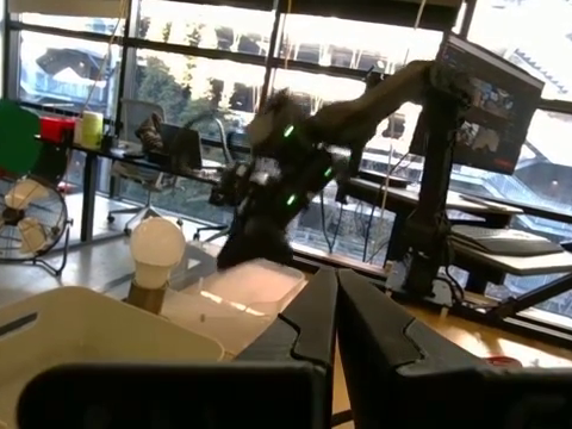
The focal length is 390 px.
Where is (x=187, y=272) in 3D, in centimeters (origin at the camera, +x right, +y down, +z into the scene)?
(-16.7, 9.9, 66.1)

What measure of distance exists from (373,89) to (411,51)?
2922mm

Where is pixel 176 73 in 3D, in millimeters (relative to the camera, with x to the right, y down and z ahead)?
(-1027, -1332, 3669)

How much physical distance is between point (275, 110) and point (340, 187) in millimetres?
1019

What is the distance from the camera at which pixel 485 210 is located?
132.9 cm

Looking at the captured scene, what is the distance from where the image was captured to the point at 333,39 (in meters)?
3.263

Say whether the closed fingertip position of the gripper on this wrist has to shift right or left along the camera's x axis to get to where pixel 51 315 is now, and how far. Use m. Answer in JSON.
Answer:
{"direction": "left", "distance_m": 0.249}

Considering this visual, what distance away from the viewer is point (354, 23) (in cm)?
319.6

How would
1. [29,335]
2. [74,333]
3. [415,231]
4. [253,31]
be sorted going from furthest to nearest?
[253,31] > [415,231] > [74,333] > [29,335]

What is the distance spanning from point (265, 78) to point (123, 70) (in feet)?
4.782

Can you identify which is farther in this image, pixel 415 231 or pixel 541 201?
pixel 541 201

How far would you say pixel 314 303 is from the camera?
8.0 cm

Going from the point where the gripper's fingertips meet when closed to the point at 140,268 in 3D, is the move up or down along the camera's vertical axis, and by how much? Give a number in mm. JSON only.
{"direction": "down", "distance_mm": 39}

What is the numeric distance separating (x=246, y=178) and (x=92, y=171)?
2716mm

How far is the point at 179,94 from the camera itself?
3.696 metres

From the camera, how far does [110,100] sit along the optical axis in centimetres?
387.0

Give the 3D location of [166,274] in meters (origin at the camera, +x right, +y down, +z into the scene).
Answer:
(-0.133, 0.067, 0.430)

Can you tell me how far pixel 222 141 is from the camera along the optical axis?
3.572 m

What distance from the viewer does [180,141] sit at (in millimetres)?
2347

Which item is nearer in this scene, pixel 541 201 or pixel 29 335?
pixel 29 335

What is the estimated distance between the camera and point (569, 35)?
270.0 cm

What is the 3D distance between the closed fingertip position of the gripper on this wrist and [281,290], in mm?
595

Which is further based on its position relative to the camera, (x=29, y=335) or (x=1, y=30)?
(x=1, y=30)

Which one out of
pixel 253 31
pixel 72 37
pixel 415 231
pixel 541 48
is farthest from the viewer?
pixel 72 37

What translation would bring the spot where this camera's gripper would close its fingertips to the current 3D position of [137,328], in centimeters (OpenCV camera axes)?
(-16.2, 9.4, 27.9)

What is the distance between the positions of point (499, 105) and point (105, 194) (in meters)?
3.471

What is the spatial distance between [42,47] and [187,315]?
4.527 m
